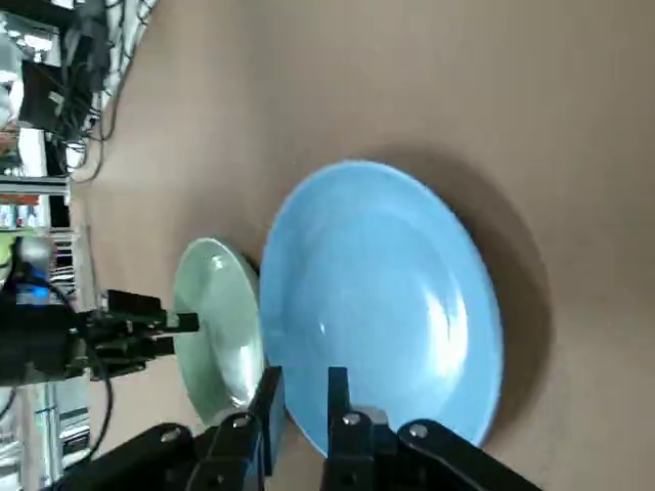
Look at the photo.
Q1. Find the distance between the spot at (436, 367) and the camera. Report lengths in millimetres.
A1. Approximately 226 millimetres.

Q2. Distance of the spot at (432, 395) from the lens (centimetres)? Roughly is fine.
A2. About 23 centimetres.

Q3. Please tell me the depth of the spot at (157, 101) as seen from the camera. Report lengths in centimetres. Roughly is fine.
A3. The spot at (157, 101) sits about 56 centimetres away.

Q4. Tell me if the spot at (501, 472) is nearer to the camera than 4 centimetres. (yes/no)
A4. No.

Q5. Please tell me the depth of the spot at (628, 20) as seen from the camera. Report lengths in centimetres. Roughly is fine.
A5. Its depth is about 16 centimetres.

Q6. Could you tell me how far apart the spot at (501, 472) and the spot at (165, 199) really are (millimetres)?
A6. The distance is about 543 millimetres.

